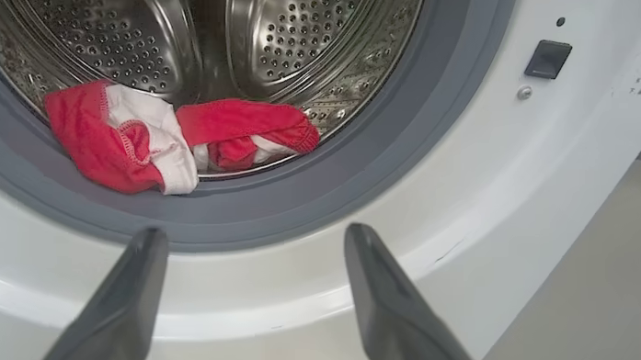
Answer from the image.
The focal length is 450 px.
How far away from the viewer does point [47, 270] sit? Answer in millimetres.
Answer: 284
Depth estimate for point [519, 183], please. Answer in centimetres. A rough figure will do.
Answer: 33
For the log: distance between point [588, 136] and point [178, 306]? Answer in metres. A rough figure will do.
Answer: 0.32
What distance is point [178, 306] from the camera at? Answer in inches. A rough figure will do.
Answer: 14
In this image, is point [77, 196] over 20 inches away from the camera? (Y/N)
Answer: N
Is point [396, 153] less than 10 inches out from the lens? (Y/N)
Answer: N
